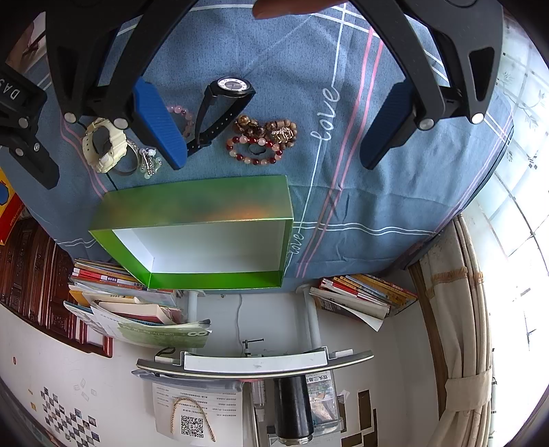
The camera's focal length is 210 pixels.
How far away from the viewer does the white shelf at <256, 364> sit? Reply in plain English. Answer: Relative to the camera, the white shelf at <256, 364> sits at a depth of 11.5 inches.
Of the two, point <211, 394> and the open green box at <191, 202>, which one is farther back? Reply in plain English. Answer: Of point <211, 394> and the open green box at <191, 202>, the one with the larger depth is point <211, 394>.
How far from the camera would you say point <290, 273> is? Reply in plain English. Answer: The scene depth at point <290, 273> is 19.6 inches.
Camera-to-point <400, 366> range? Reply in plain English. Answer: Along the camera's viewing axis, point <400, 366> is 20.0 inches out.
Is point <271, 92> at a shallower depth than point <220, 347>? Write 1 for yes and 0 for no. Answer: 1
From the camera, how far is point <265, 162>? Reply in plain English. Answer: From the viewpoint of this photo, point <265, 162> is 9.6 inches away.
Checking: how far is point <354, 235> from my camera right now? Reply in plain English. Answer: The camera is separated from point <354, 235> by 15.8 inches.
